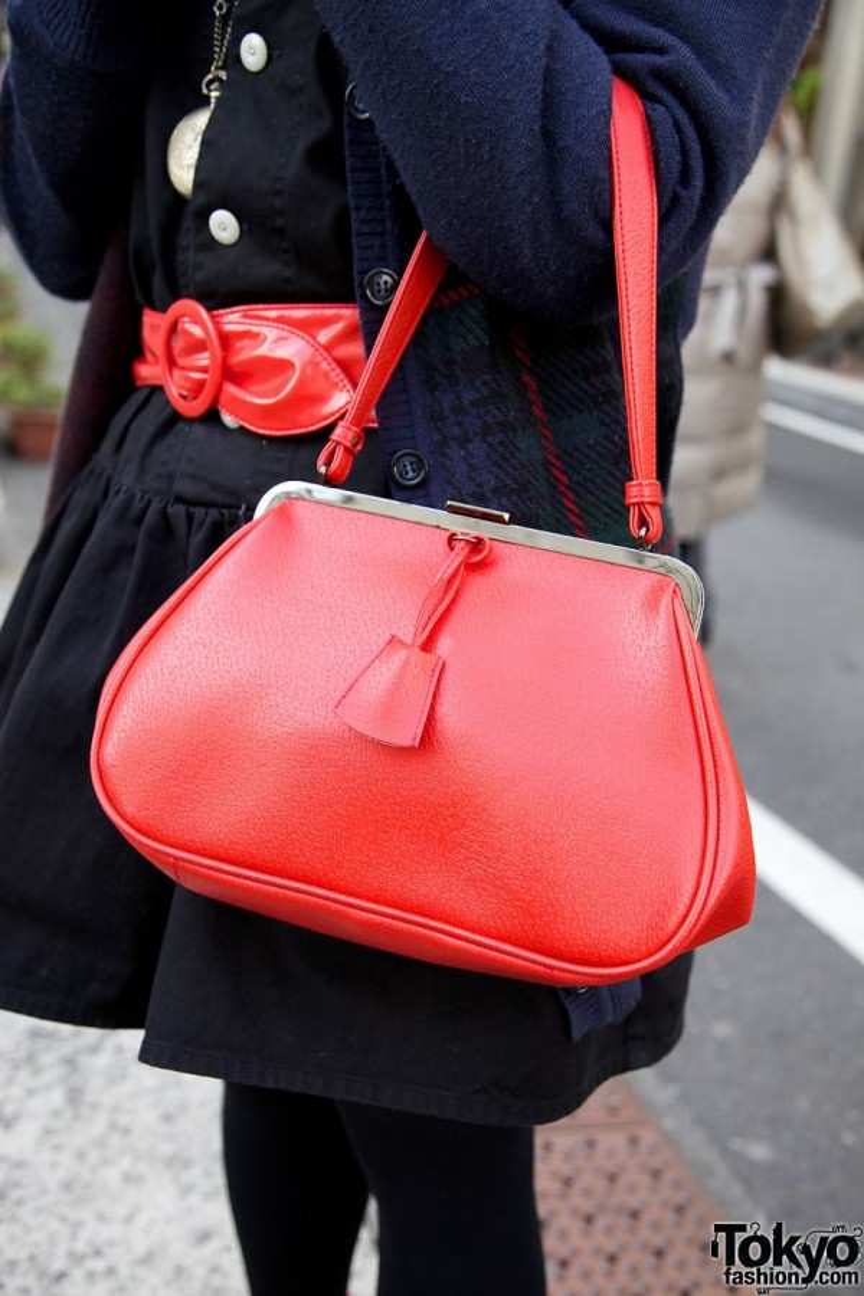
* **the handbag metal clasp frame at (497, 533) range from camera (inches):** 35.3
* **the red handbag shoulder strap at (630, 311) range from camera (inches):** 34.7
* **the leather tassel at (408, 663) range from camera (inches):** 33.7
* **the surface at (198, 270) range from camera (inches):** 39.7
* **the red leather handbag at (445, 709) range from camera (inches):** 33.9
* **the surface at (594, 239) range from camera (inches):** 35.0
